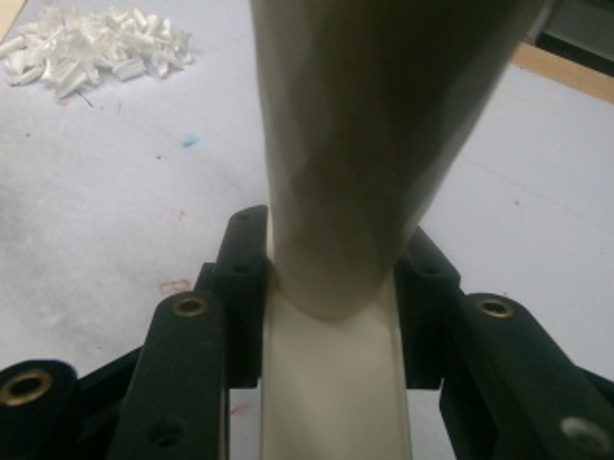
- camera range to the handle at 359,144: 5.4 cm
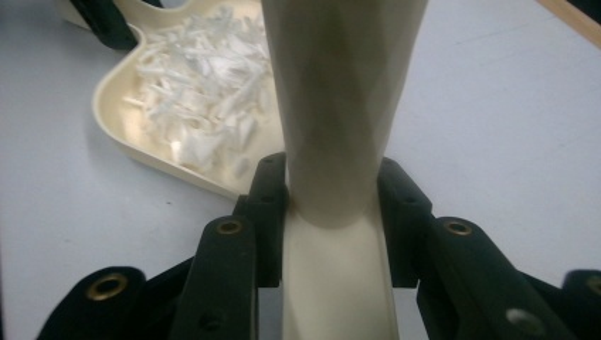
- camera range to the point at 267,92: 20.5 cm
